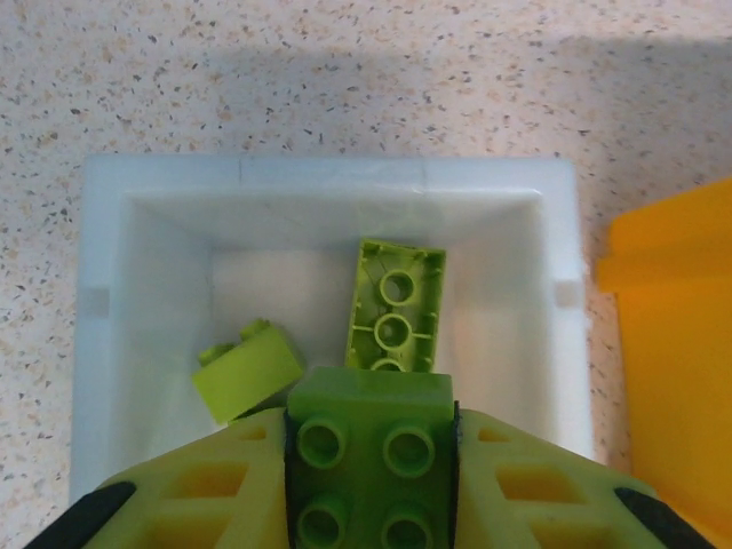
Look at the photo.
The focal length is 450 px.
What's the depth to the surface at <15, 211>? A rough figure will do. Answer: 0.18m
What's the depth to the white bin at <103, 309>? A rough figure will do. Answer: 0.10m
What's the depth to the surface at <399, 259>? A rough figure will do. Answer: 0.16m
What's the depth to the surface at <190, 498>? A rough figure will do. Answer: 0.06m
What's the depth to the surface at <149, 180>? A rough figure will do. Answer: 0.10m
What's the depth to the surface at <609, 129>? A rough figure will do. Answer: 0.20m
